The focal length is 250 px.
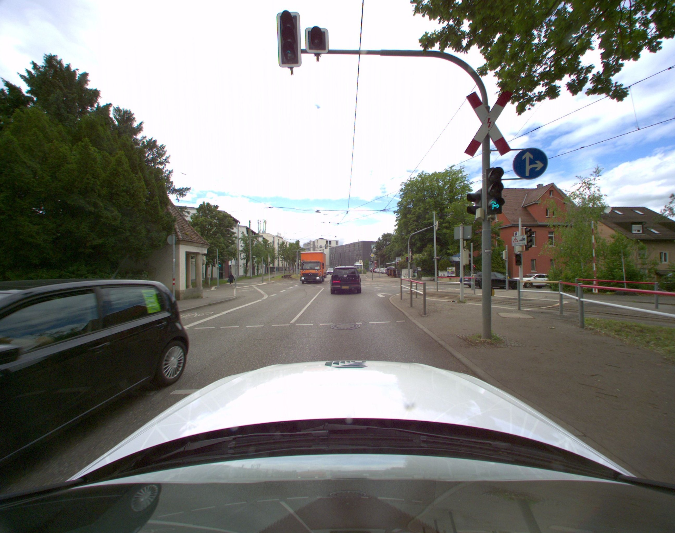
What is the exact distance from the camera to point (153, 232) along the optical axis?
35.3 ft

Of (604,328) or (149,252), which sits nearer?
(604,328)

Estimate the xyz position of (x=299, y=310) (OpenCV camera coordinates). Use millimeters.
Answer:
(-1574, 1660, 9233)

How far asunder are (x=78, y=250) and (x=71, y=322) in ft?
36.1

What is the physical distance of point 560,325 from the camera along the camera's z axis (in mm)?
5676

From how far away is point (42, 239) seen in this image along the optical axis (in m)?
8.19

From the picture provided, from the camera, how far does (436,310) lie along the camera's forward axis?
26.4 feet

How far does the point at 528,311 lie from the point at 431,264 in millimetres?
25987

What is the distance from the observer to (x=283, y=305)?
36.0ft

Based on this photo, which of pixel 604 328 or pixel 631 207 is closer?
pixel 604 328

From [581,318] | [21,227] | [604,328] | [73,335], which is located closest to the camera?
[73,335]

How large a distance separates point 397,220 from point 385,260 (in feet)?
110

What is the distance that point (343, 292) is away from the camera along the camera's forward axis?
16.5 m

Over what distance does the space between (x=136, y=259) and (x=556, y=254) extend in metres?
25.6

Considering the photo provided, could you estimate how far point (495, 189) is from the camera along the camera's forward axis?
4690mm

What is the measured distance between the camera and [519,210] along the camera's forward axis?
3195 cm

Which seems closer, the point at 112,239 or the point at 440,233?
the point at 112,239

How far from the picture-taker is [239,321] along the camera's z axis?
764 cm

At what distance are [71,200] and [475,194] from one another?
12.1m

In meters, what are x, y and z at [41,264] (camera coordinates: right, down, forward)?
(-11.03, -0.02, 9.26)

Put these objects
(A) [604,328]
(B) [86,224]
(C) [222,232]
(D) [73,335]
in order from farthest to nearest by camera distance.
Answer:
(C) [222,232] > (B) [86,224] > (A) [604,328] > (D) [73,335]

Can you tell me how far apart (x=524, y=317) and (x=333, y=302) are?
6.83 meters

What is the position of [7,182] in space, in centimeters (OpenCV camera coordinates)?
(-1051, -255, 792)
